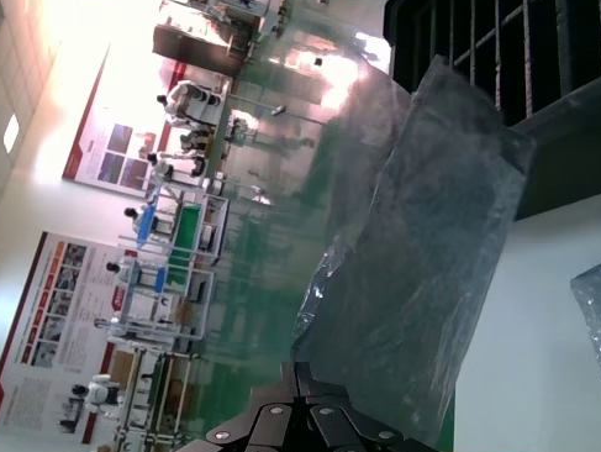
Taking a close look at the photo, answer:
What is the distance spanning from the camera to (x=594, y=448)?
44.3 centimetres

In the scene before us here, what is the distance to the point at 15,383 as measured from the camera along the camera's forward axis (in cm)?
630.6

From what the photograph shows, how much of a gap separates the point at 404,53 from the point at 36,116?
7.559 m

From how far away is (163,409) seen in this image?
19.066 ft

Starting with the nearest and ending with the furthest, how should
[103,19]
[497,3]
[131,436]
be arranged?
[497,3] → [131,436] → [103,19]

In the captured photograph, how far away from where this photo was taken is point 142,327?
20.348ft

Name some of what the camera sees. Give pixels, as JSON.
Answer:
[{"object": "bag", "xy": [416, 253]}]

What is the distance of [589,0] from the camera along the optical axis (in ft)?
1.342

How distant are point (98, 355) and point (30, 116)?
11.699 ft

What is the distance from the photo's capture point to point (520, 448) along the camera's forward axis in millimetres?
513

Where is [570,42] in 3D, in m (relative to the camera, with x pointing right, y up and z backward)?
(0.219, 0.149, -0.393)

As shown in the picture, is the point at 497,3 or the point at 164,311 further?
the point at 164,311

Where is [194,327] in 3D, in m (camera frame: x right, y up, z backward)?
(-1.394, -1.329, -6.358)

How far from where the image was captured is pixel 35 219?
21.904ft

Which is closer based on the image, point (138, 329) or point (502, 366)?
point (502, 366)

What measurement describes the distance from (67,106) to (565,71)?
7.804 metres

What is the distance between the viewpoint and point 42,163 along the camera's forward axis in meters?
6.823

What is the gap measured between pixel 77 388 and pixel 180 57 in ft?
16.495
